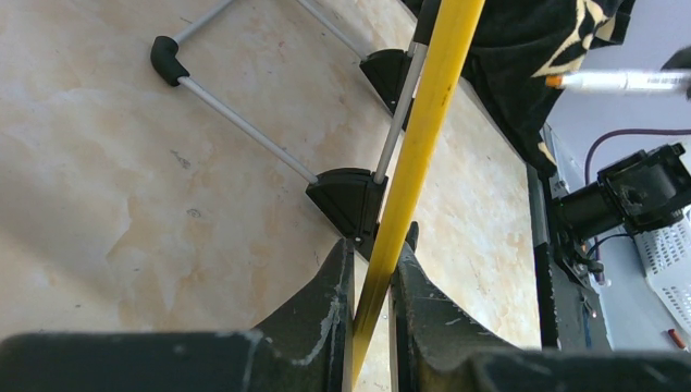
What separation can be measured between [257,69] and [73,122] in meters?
0.12

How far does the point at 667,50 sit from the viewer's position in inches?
28.51

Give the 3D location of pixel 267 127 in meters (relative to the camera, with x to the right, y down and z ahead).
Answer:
(-0.043, -0.037, 0.260)

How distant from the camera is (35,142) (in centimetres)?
16.4

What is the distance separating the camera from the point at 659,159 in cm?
49.6

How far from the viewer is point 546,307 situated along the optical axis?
0.44m

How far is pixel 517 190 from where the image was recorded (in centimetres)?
54.4

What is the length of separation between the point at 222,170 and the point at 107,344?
192 mm

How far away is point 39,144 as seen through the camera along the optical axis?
0.17 meters

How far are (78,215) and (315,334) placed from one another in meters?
0.12

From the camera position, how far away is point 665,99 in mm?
771

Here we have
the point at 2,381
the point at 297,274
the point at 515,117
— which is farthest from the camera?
the point at 515,117

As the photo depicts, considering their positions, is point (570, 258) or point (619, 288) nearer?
point (570, 258)

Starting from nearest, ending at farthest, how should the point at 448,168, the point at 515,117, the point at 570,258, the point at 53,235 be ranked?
the point at 53,235, the point at 448,168, the point at 570,258, the point at 515,117

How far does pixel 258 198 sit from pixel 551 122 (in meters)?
0.77

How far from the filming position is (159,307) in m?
0.17

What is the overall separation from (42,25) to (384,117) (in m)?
0.24

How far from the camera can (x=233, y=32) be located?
0.28 metres

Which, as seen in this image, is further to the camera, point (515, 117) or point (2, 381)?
point (515, 117)

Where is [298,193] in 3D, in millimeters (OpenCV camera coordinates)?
(-25, -2, 254)

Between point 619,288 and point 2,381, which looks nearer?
point 2,381

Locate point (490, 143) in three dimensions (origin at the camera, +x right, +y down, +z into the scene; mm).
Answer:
(173, -63, 553)

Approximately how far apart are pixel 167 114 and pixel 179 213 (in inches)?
1.92
